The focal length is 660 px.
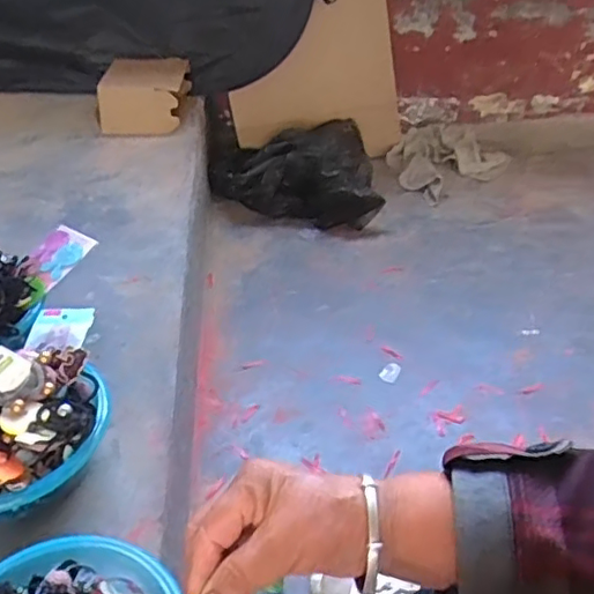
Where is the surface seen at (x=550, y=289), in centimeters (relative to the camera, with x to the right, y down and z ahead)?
(50.2, -1.6, 132.2)

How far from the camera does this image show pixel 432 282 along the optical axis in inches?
54.04

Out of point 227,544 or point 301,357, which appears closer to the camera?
point 227,544

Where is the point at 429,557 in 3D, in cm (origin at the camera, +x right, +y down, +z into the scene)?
(7.1, 13.9, 36.5)

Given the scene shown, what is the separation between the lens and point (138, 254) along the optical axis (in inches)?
44.84

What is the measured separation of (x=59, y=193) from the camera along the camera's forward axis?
1.31m

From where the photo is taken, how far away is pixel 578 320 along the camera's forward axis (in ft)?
4.11

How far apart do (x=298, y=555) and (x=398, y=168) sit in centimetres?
148.3

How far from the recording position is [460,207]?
1604 millimetres

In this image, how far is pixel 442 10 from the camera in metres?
1.72

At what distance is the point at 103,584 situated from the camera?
25.11 inches

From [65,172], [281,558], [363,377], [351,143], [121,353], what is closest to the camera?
[281,558]

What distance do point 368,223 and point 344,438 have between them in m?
0.61

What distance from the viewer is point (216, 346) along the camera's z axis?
48.71 inches

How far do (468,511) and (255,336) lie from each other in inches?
36.45

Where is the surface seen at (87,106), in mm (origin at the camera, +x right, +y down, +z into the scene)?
(-522, -473, 1601)

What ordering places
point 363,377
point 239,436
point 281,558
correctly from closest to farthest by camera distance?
point 281,558 → point 239,436 → point 363,377

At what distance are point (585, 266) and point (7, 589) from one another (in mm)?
1200

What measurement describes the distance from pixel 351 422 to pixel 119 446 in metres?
0.42

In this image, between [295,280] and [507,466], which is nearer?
[507,466]

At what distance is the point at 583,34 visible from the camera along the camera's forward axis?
5.614 feet

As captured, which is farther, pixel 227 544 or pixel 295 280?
pixel 295 280

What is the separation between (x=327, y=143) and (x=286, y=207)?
183 mm
